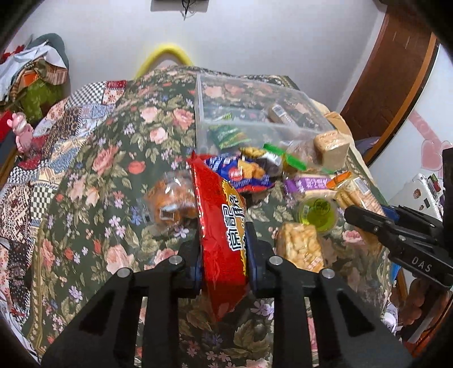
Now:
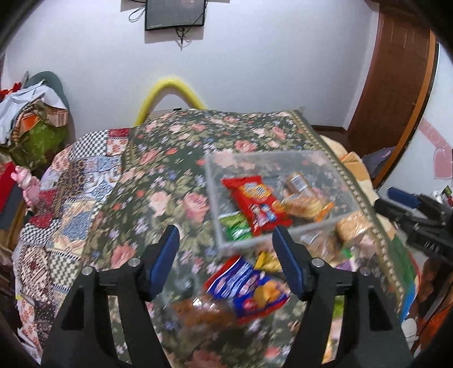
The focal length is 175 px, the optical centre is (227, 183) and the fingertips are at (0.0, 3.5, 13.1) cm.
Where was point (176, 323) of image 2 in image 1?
[145, 217]
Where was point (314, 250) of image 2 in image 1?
[291, 152]
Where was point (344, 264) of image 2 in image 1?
[325, 180]
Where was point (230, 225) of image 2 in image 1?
[214, 129]
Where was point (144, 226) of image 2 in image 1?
[132, 129]
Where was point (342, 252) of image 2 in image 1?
[322, 170]
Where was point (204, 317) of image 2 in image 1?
[176, 194]
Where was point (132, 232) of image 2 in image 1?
[120, 134]
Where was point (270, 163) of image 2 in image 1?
[255, 100]
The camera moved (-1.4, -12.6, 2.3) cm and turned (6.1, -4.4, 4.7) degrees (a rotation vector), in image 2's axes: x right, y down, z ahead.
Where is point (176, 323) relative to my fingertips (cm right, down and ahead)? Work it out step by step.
Match in image 1: (145, 217)
Lens distortion: too large to triangulate
Estimated depth: about 18.1 cm
Right of the camera: about -7.2 cm
Down from the camera: about 19.9 cm
Offset = (right, down, depth) - fingertips = (-7.2, 19.9, 18.1) - (0.0, 3.5, 13.1) = (-7.2, 16.4, 5.0) cm
Between the fingers? no
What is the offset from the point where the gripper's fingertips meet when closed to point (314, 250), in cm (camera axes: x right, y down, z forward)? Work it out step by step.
Match in image 1: (291, 152)
Lens distortion: too large to triangulate
Estimated depth: about 21.3 cm
Right of the camera: about 12.4 cm
Down from the camera: about 9.6 cm
Offset = (right, down, depth) - fingertips = (12.4, 9.6, 21.3) - (0.0, 3.5, 13.1) = (12.4, 6.1, 8.2) cm
Between the fingers? no
